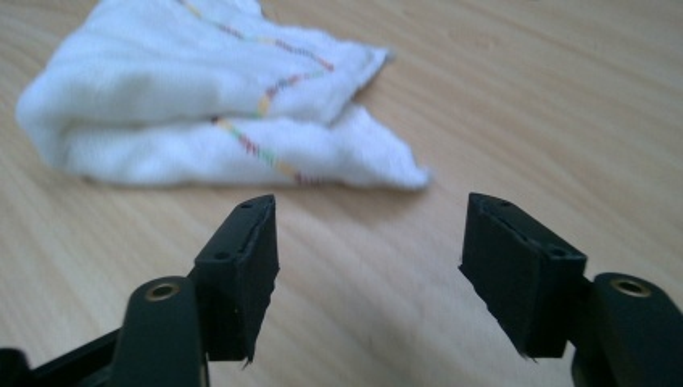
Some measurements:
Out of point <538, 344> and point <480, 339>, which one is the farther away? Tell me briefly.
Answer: Point <480, 339> is further.
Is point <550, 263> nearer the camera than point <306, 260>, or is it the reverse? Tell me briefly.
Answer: The nearer one is point <550, 263>.
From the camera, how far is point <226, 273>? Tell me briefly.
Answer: The depth is 7 centimeters.
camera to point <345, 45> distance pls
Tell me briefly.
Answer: Looks like 22 centimeters.
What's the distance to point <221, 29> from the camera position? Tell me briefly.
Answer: It's roughly 22 centimeters from the lens.
